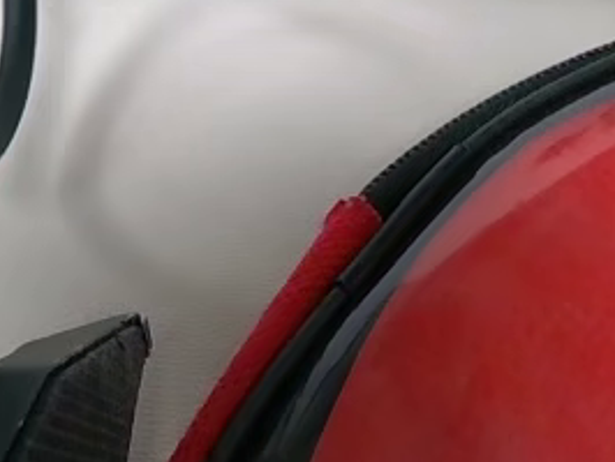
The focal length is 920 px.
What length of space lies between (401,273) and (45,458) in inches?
1.72

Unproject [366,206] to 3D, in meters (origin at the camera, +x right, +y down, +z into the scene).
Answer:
(0.007, -0.003, 0.099)

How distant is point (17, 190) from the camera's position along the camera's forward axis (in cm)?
12.4

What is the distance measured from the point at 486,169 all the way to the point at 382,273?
2.1cm

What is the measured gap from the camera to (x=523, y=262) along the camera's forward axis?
10.3 centimetres

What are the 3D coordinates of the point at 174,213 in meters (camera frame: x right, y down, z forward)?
(-0.018, -0.002, 0.124)

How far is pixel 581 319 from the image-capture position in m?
0.100

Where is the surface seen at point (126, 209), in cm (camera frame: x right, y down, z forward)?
(-2.4, -0.3, 12.4)

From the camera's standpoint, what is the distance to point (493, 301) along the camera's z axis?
100 millimetres

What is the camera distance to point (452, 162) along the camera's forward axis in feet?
0.342

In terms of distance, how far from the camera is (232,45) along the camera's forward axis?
5.78 inches

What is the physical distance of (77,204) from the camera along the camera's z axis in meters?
0.124

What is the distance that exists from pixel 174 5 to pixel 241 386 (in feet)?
0.274

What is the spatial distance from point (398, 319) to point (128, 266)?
1.55 inches

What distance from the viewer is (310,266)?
95mm

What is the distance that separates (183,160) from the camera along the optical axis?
0.130 metres

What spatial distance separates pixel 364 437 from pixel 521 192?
0.119 feet
